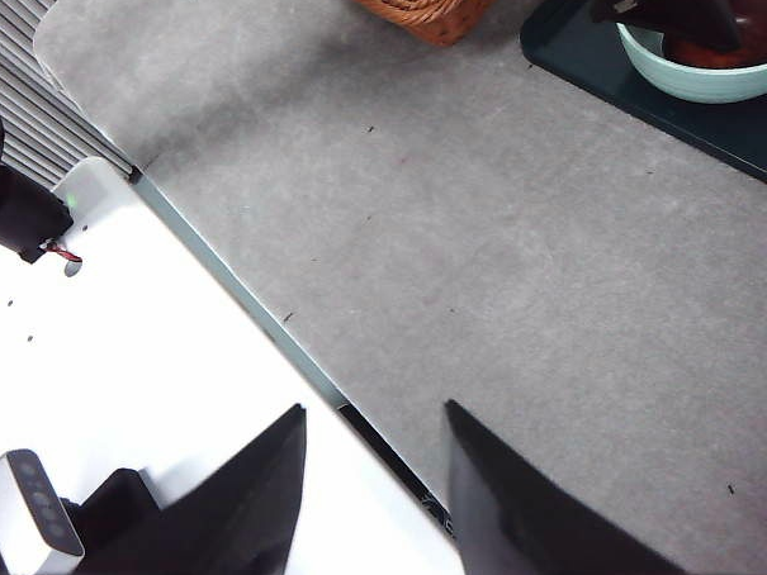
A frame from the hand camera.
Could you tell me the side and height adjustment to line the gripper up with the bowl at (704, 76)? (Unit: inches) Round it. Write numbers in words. seven inches to the right and three inches up
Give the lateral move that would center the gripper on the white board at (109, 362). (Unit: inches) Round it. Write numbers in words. eight inches to the left
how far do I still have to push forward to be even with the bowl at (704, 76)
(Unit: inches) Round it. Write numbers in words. eight inches
